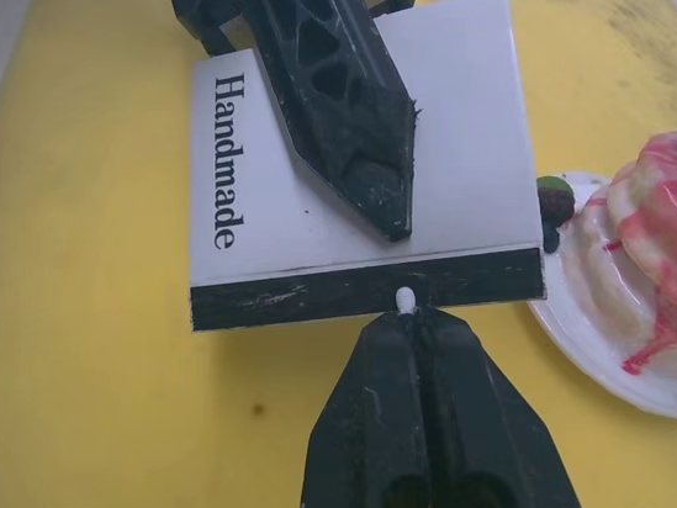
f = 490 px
the black strip at pixel (496, 276) major axis length	0.080m
